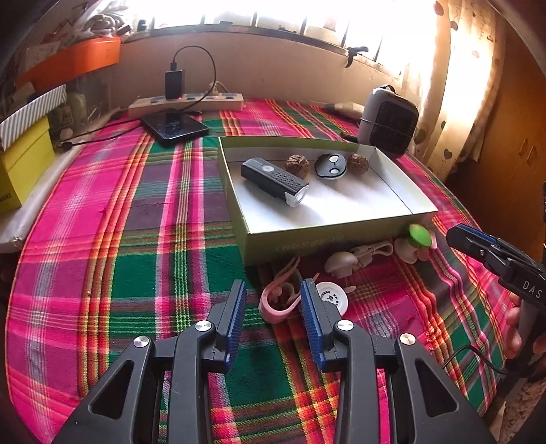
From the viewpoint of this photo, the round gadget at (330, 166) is 0.25 meters away.
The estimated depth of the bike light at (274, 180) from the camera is 0.19 meters.
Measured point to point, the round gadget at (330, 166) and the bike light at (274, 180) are 0.10 meters apart.
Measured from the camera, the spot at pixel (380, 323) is 0.14 meters away.
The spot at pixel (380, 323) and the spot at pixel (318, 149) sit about 0.22 meters from each other.
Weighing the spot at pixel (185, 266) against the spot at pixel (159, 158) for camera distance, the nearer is the spot at pixel (185, 266).
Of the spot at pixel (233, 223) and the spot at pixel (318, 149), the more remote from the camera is the spot at pixel (318, 149).
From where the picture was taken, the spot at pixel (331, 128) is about 0.42 meters away.
